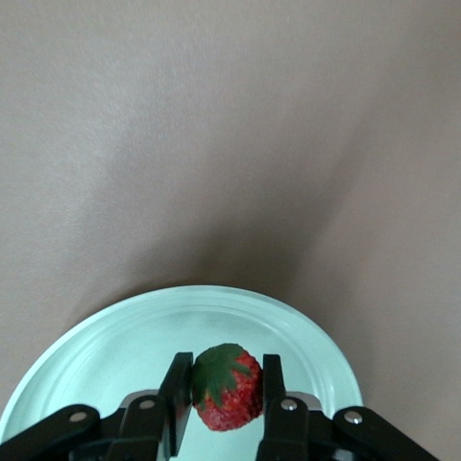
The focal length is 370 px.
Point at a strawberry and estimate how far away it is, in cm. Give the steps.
Position in the image: (226, 375)
Edges: (225, 344), (228, 429)
Span in the image = √((228 − 225)² + (429 − 344)²) = 85 px
True span ≈ 3.0 cm
Depth = focal length × true span ÷ span in the image = 370 × 3.0 ÷ 85 = 13.1 cm
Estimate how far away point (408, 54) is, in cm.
21.4
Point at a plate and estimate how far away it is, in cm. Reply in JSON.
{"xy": [117, 354], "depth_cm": 20.2}
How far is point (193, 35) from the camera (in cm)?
19.0
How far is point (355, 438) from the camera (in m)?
0.100
